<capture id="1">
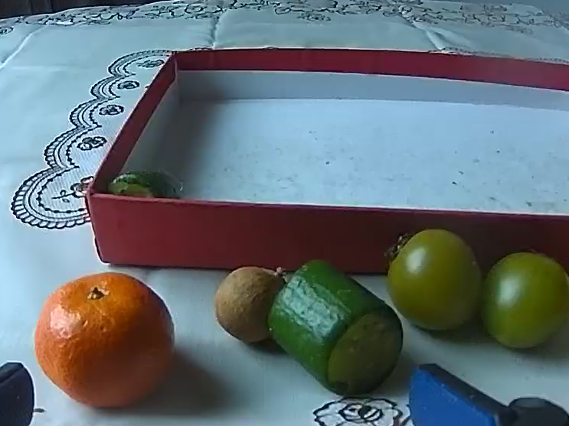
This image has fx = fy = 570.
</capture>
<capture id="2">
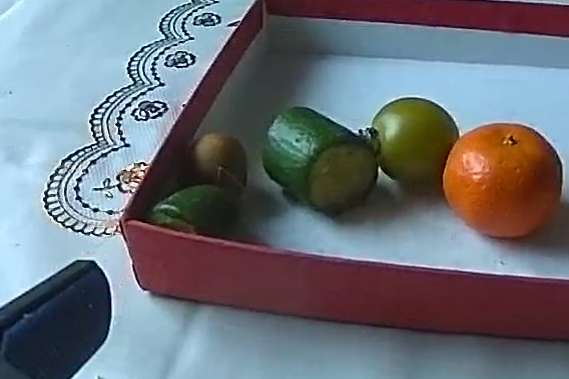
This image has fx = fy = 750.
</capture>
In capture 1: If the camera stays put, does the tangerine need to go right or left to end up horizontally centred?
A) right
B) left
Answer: A
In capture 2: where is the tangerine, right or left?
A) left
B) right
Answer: B
